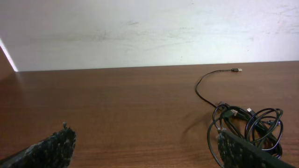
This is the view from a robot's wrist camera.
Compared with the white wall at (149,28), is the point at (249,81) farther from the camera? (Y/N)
N

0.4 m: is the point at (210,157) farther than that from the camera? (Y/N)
N

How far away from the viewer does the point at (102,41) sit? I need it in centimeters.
about 58.0 cm

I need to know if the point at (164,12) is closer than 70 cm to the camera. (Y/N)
Y

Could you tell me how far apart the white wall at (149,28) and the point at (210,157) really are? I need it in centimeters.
about 45.7 cm

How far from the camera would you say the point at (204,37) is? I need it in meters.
about 0.572 m

